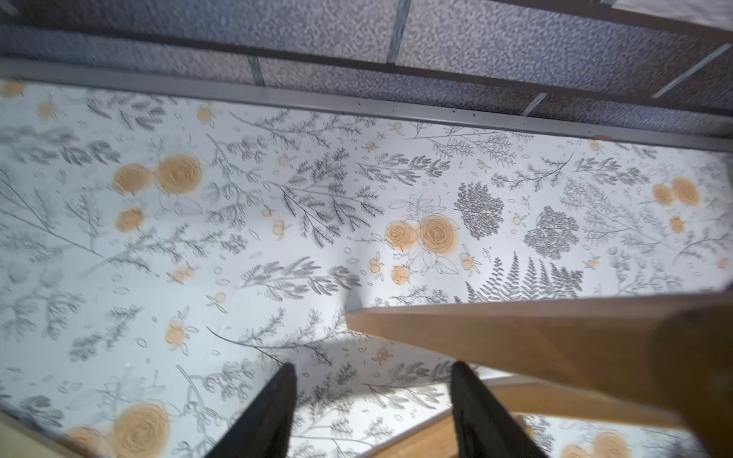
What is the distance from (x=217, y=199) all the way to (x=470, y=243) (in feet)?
0.85

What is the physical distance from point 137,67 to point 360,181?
0.28 metres

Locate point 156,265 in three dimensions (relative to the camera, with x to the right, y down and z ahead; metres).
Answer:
(-0.188, 0.031, 0.225)

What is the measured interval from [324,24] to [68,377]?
1.149 feet

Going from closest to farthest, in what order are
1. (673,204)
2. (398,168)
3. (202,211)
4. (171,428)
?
1. (171,428)
2. (202,211)
3. (398,168)
4. (673,204)

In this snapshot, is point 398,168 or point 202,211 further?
point 398,168

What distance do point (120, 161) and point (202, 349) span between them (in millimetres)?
184

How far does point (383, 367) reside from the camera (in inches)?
9.10

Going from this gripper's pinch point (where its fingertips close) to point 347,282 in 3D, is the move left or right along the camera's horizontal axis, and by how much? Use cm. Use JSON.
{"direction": "left", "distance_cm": 2.2}

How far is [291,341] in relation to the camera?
0.740 ft

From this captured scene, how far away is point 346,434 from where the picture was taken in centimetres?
21.3

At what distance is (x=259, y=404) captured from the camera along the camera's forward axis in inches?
2.91

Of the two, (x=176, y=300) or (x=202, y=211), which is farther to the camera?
(x=202, y=211)

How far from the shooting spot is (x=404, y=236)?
267 mm

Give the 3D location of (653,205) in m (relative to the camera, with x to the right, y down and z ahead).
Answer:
(0.362, -0.027, 0.328)

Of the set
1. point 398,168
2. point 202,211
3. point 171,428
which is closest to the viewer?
point 171,428

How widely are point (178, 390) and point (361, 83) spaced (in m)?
0.34

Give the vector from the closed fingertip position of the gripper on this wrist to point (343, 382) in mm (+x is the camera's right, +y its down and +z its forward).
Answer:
(-23, 76, 128)

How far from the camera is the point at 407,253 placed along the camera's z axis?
263 mm

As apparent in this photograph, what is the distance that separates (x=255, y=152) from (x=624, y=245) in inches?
17.05

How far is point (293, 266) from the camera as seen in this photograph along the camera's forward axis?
242 mm

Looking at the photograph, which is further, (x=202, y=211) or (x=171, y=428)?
(x=202, y=211)

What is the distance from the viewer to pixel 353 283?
247 mm

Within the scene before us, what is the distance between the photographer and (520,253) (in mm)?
282

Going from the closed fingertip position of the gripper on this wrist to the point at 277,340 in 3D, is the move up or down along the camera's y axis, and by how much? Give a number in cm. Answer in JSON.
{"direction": "down", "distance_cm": 4.2}

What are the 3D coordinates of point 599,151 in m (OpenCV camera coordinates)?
(0.301, -0.093, 0.338)

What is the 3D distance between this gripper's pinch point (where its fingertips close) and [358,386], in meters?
0.15
